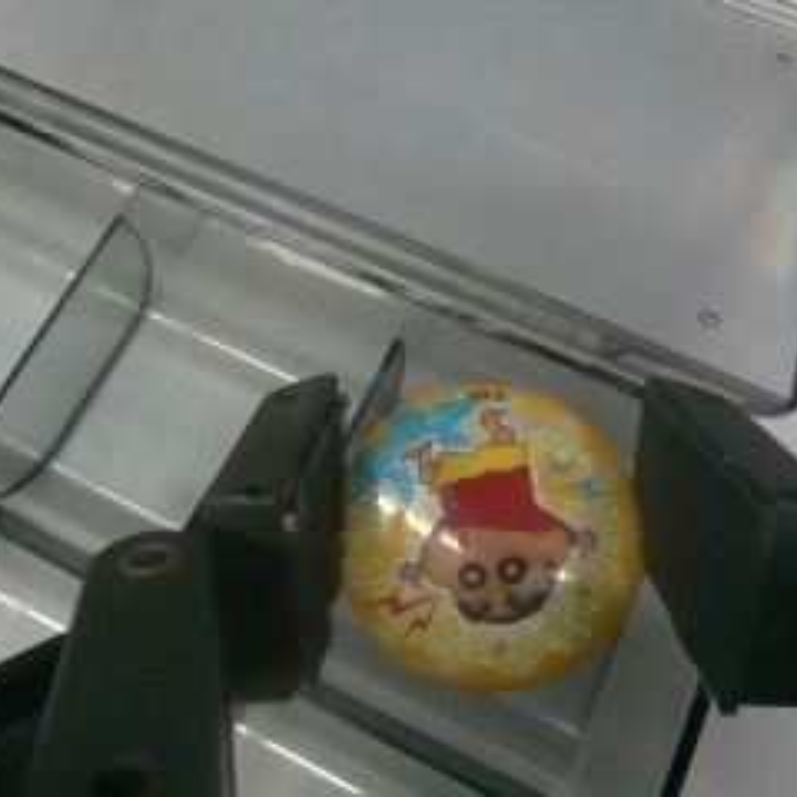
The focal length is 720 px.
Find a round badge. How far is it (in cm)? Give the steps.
Position in the image: (493, 556)
Edge pixels: (493, 386), (493, 689)
Size in the image = 689 - 386 = 303 px
Actual size ≈ 3.7 cm
Depth = focal length · actual size / size in the image = 720 · 3.7 / 303 = 8.8 cm
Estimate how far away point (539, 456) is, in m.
0.090
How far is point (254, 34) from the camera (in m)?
0.180
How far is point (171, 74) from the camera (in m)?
0.176
